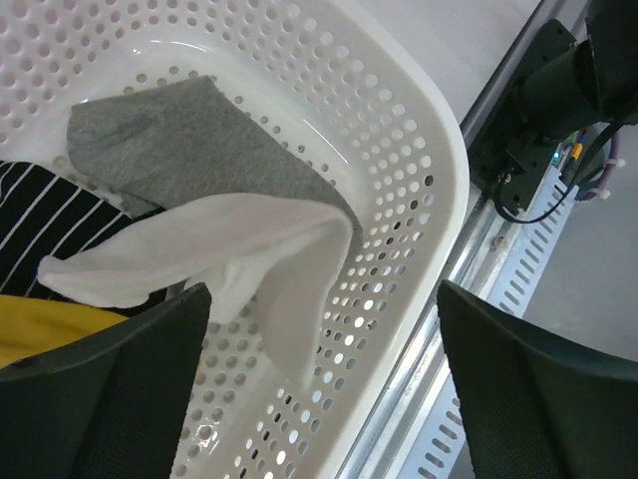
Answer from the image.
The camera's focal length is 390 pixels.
Operator: Which side should I shove the grey sock located at <171, 145> from, right or left, so it slides out of the frame across the closer side edge? Format: JSON
Robot: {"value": "right"}
Operator: Suppose you trimmed away the left half of the picture. Would most of the grey sock located at <171, 145> remain? Format: JSON
Robot: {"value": "no"}
